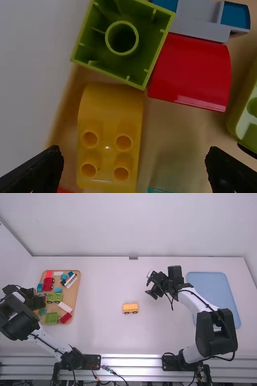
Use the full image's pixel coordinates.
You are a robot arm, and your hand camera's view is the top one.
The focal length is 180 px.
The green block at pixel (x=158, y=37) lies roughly 6.1 centimetres from the fingertips.
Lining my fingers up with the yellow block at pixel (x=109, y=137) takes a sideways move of 1.2 centimetres left.
